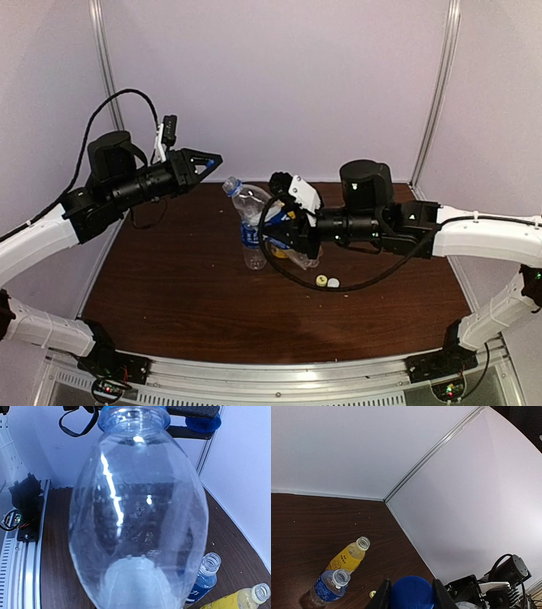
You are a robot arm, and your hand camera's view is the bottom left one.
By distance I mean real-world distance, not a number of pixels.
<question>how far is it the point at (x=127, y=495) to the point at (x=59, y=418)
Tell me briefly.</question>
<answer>Looks like 586 mm.</answer>
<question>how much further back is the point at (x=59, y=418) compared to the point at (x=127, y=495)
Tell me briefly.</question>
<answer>Looks like 428 mm.</answer>
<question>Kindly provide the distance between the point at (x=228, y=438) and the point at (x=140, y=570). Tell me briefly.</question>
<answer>765 mm or so.</answer>
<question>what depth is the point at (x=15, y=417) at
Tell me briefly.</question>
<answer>419 mm from the camera.</answer>
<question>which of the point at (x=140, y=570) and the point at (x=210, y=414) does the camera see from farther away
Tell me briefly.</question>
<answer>The farther one is the point at (x=210, y=414).</answer>
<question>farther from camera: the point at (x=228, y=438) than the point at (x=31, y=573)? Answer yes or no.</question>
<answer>Yes.</answer>
